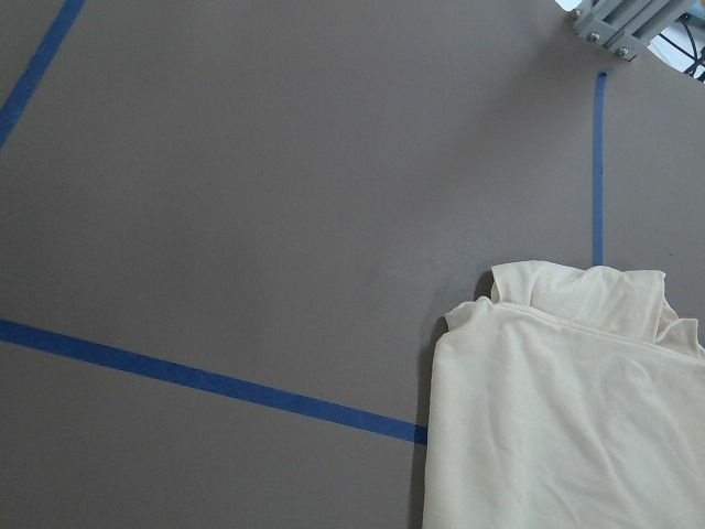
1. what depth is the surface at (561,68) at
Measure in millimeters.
445mm
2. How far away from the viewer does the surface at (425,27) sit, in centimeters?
40.8cm
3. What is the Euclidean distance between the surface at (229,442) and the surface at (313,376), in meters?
0.056m
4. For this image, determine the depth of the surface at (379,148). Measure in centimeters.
35.6cm
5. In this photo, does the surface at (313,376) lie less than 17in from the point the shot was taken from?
yes
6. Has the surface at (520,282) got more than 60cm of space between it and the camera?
no
